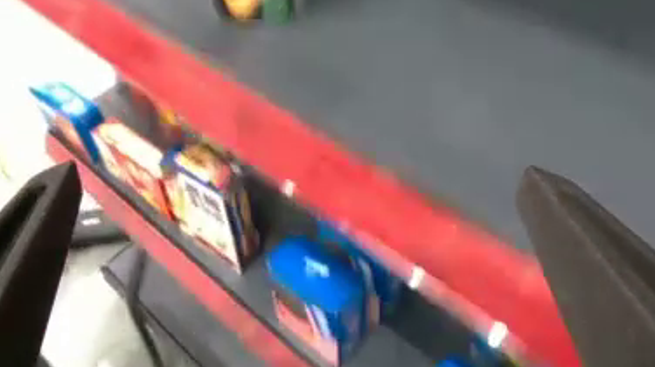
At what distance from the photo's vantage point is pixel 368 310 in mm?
570

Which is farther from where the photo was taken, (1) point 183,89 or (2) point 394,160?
(1) point 183,89

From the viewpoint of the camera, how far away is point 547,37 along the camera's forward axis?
0.327 meters

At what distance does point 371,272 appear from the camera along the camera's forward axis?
549 millimetres

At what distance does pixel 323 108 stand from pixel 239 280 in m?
0.371

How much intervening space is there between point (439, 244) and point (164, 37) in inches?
8.46

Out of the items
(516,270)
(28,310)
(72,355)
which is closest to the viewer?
(28,310)

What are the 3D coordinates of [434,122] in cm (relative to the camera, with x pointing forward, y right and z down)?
(29.6, 5.3, -3.1)

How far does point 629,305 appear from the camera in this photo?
0.091m

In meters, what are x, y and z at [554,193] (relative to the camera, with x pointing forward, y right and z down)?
(0.116, 0.044, 0.002)

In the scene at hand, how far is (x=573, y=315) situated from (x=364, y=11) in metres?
0.279

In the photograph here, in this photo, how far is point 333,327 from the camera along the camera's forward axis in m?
0.529

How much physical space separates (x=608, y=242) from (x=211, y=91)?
0.894 ft

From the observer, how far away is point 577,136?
28.3 centimetres

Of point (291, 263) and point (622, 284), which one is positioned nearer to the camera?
point (622, 284)

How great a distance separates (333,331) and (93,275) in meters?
1.018

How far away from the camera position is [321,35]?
0.344m

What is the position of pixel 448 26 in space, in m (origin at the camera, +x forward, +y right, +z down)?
(0.339, 0.069, -0.090)

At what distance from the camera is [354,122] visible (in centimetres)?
30.0

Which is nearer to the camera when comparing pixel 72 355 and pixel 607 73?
pixel 607 73

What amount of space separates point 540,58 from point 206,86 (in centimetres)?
18.8

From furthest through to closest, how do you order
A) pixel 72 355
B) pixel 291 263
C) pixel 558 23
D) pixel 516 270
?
pixel 72 355
pixel 291 263
pixel 558 23
pixel 516 270

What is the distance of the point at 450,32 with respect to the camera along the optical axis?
0.336m
